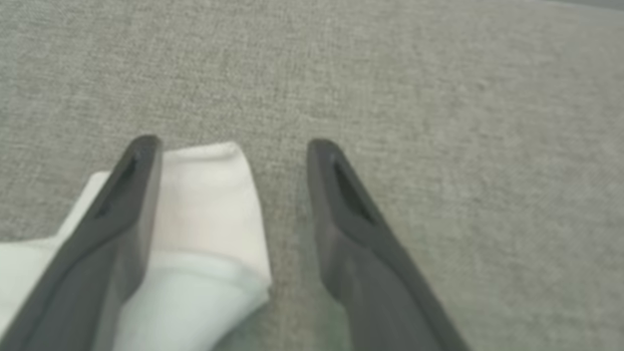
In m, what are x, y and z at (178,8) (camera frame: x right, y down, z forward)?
(-0.046, -0.058, 0.163)

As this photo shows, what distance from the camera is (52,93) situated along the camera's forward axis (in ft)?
0.46

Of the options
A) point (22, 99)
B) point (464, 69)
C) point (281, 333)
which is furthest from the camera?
point (464, 69)

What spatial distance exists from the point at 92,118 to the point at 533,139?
0.13 meters

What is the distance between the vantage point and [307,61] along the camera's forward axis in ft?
0.51

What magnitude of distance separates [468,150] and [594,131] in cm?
4.0

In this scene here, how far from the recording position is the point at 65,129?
133 millimetres

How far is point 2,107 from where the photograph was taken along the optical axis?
13.4cm

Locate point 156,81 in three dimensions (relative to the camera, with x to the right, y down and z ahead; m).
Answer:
(-0.048, -0.029, 0.146)

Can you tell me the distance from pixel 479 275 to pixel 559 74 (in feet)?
0.24

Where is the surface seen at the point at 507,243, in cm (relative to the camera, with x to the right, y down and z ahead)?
(4.8, 1.7, 13.4)

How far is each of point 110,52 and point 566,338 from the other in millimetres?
146

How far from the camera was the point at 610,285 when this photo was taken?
134 mm

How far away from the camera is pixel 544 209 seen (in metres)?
0.14

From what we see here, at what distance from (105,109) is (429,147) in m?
0.09

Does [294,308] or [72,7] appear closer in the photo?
[294,308]

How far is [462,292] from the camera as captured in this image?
12.6 cm

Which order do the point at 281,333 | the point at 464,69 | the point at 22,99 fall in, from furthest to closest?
the point at 464,69
the point at 22,99
the point at 281,333

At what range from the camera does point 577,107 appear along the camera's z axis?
0.516 feet

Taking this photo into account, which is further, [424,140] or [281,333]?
[424,140]

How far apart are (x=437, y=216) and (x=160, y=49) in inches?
3.84

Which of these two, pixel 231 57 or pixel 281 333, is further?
pixel 231 57

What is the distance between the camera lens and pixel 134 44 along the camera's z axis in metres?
0.15
